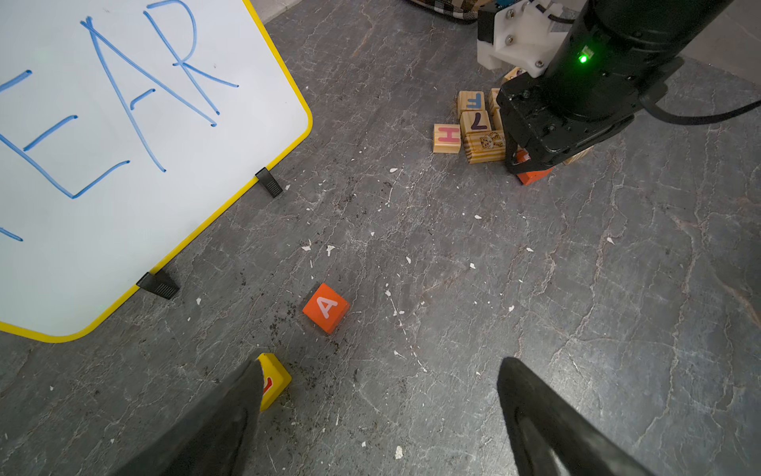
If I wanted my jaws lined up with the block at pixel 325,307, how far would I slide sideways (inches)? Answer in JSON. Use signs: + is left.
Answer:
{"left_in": 1.9}
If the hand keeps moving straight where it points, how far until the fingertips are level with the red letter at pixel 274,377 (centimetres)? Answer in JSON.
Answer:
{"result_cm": 7.7}
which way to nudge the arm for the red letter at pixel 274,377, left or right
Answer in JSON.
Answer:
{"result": "left"}
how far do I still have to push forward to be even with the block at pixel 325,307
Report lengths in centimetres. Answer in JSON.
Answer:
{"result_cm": 11.8}
